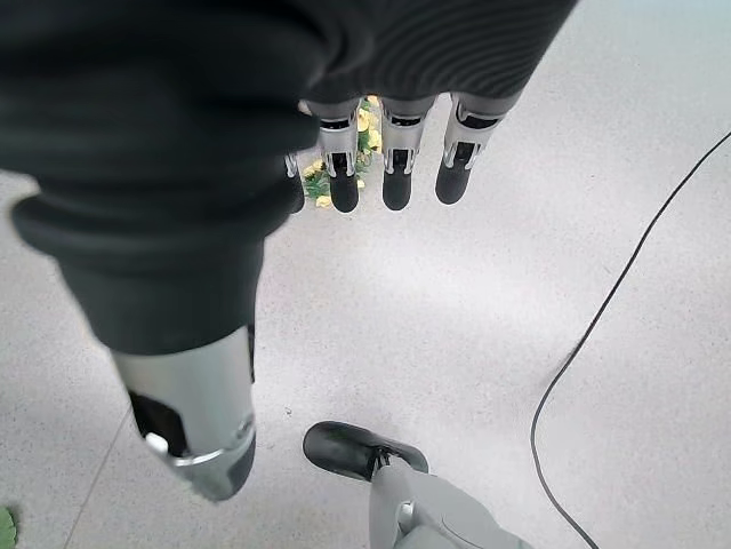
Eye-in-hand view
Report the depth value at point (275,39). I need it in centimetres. About 5.3 cm.
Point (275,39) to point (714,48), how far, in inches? About 50.0 in.
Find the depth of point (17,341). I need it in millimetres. About 569 mm.
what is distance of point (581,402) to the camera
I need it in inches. About 22.8 in.
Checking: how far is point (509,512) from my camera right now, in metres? About 0.534 m.
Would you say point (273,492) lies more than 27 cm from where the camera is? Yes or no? Yes.
